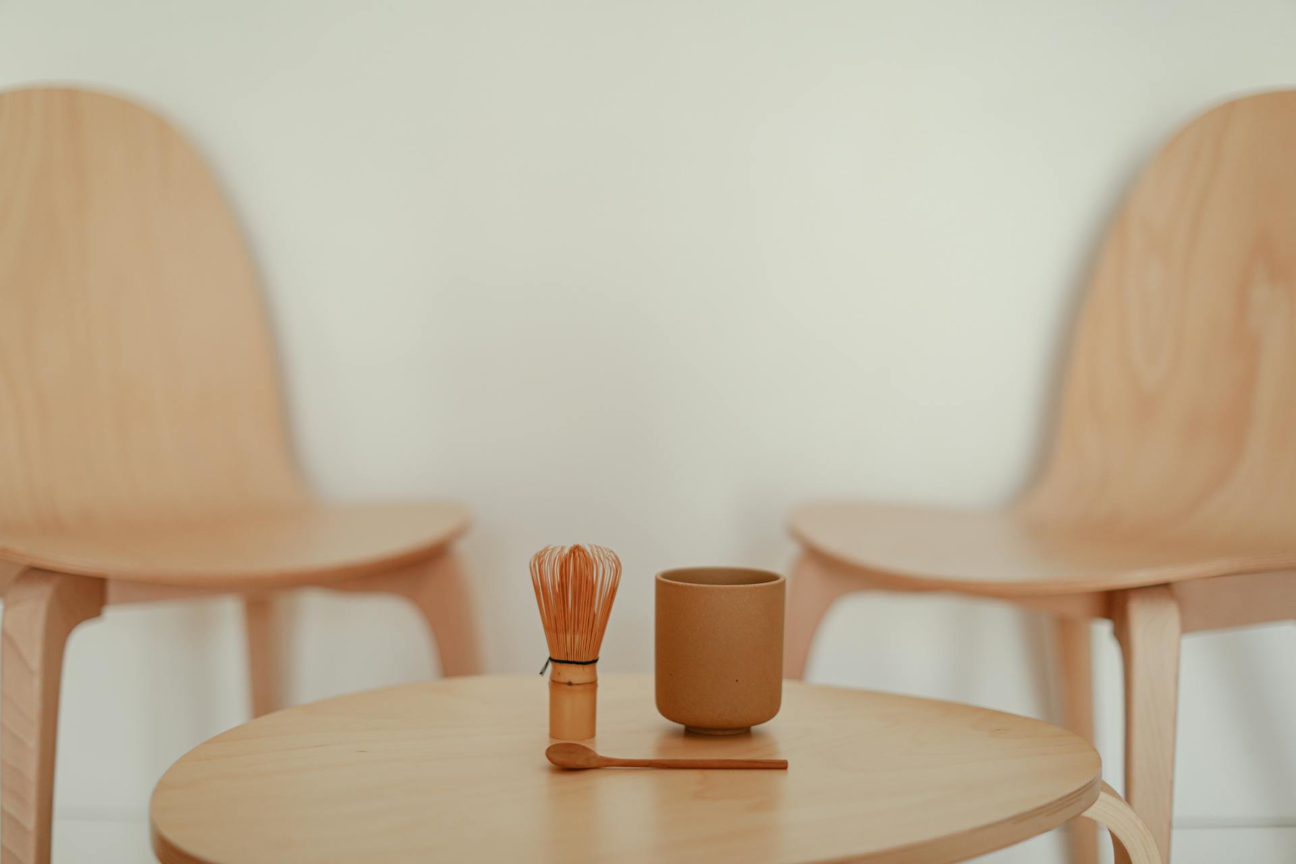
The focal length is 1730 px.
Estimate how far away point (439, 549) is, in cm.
150.6
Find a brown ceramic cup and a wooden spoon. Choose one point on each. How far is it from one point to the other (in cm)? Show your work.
Brown ceramic cup: pixel (719, 648), depth ≈ 101.6 cm
Wooden spoon: pixel (594, 759), depth ≈ 96.9 cm
Difference across the image ≈ 9.2 cm
Depth difference = 101.6 − 96.9 = 4.7 cm
Distance = √(difference across the image² + depth difference²) = √(9.2² + 4.7²) = 10.3 cm
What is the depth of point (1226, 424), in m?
1.560
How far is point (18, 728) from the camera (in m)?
1.263
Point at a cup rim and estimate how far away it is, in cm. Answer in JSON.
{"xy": [744, 584], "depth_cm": 104.6}
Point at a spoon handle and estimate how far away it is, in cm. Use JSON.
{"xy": [695, 763], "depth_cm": 96.9}
